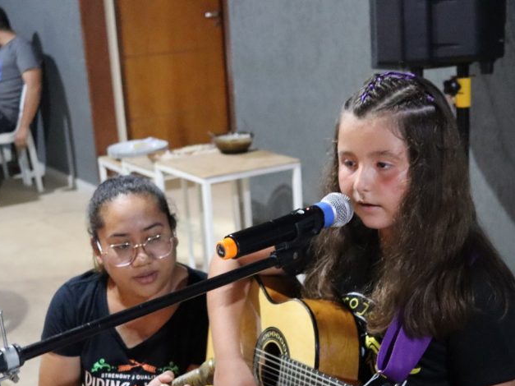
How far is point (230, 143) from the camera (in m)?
3.541
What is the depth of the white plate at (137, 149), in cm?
393.4
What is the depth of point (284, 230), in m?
1.065
